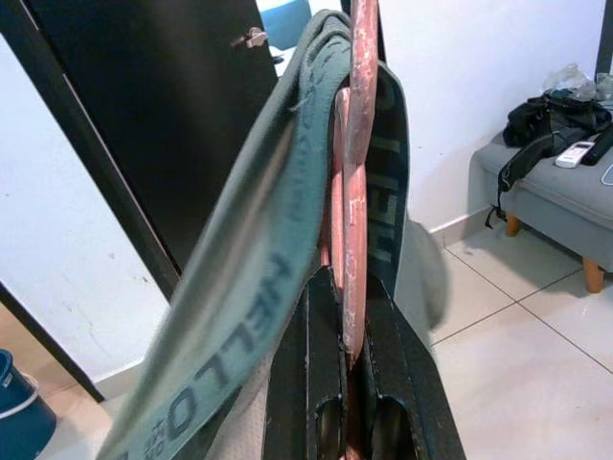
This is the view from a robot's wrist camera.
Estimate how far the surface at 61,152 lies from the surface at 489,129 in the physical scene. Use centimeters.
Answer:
117.2cm.
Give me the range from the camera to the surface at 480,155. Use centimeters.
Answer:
118.5cm.
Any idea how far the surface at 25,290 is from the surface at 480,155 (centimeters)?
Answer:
132.1cm.
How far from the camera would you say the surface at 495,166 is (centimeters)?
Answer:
112.3cm.
